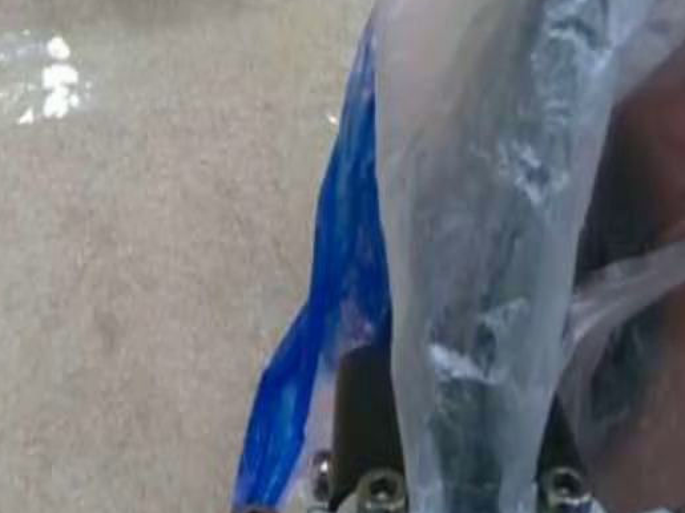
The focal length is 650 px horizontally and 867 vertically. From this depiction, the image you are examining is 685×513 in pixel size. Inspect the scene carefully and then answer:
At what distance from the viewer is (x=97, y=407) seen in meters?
0.413

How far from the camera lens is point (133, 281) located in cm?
42.3

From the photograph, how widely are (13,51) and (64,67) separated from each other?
31 mm

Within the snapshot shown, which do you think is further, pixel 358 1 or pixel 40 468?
pixel 358 1

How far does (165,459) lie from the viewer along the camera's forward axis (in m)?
0.417

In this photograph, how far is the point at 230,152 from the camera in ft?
1.441

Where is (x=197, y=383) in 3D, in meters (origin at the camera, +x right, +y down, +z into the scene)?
(-0.094, 0.063, 0.424)

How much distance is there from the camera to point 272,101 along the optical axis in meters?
0.446

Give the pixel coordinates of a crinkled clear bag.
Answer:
(532, 126)

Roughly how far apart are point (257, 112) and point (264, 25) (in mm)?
44

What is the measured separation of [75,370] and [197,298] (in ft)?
0.273

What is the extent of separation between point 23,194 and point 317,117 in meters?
0.191

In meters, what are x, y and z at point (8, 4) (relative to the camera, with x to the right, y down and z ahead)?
(-0.210, -0.119, 0.427)

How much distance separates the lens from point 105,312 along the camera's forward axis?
41.9 centimetres

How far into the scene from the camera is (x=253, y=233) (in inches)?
17.20

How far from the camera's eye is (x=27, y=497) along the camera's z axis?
1.314ft
